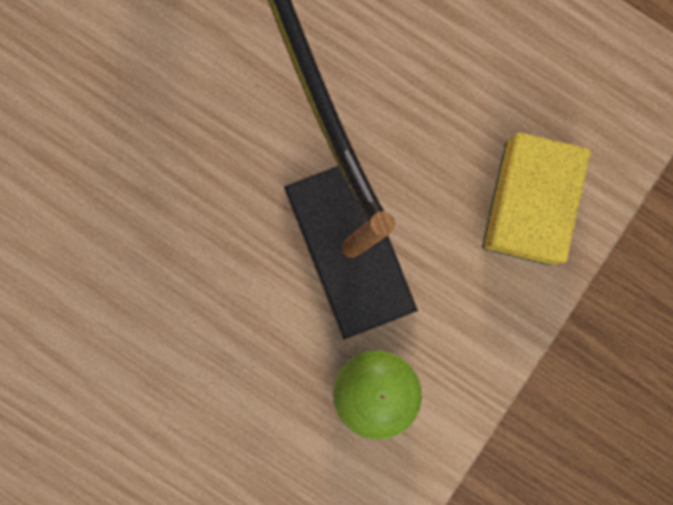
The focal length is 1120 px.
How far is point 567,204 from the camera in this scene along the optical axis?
84.6 cm

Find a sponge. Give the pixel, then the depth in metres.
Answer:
(535, 199), 0.844 metres

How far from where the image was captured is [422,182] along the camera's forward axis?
2.868ft

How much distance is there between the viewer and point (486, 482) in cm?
159.9

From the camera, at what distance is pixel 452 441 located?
33.90 inches

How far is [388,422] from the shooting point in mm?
802

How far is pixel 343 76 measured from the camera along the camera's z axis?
875 millimetres

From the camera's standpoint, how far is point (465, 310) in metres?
0.870
